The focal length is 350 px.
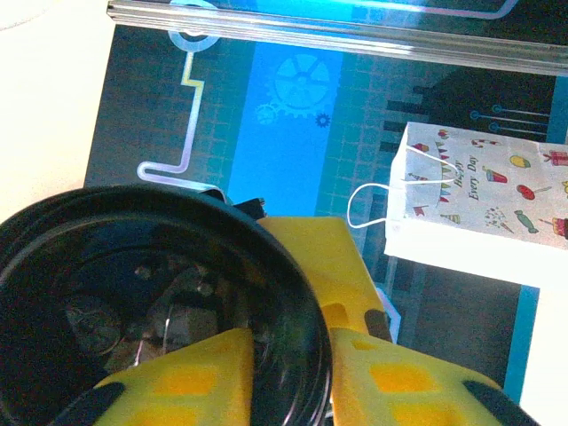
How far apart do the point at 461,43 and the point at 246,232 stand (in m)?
0.765

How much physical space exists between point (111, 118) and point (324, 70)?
489mm

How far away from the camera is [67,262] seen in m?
0.095

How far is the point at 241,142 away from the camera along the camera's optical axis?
74.7 cm

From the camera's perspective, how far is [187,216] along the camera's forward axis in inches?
3.38

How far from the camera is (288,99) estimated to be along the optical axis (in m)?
0.739

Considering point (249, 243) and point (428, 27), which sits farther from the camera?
point (428, 27)

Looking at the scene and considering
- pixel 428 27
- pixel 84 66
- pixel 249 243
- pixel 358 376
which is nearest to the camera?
pixel 358 376

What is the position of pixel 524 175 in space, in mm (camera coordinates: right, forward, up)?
(372, 534, 64)

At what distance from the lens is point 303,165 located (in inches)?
28.68

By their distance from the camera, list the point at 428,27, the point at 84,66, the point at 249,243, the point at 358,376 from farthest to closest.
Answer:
1. the point at 84,66
2. the point at 428,27
3. the point at 249,243
4. the point at 358,376

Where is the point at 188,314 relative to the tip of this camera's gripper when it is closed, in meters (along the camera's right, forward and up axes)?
(-0.031, 0.012, 0.005)

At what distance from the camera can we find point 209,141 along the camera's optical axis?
75.6cm

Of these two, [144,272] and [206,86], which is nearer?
[144,272]

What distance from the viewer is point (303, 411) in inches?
3.25

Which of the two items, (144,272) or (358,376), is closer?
(358,376)

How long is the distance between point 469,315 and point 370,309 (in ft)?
2.235

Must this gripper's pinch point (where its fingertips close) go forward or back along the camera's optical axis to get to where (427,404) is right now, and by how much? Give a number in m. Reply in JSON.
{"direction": "back", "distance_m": 0.036}

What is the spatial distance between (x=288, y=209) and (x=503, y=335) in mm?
483

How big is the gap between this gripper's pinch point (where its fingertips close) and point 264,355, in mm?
8

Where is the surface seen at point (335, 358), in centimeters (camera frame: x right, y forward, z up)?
(1.2, 8.3, -3.4)

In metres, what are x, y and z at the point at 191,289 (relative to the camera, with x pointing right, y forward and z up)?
(-0.028, 0.102, -0.022)

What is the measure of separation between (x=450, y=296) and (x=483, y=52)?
480mm

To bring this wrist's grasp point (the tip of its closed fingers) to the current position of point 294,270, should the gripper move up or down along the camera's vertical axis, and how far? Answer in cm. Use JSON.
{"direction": "up", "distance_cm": 2.2}

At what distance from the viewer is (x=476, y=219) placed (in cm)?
48.3

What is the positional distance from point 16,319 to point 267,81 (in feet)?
2.389

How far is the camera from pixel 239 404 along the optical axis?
6.9 cm
